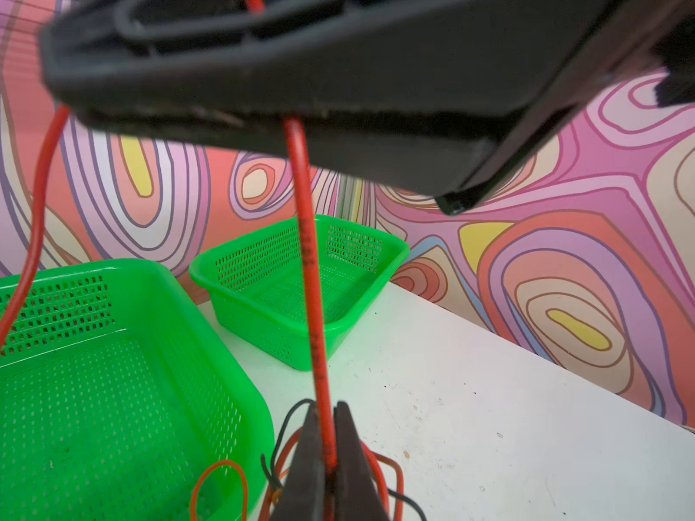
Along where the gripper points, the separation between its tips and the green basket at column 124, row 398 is 16.5 cm.
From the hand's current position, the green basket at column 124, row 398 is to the left.
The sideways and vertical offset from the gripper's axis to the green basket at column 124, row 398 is 22.8 cm left and 19.7 cm down.
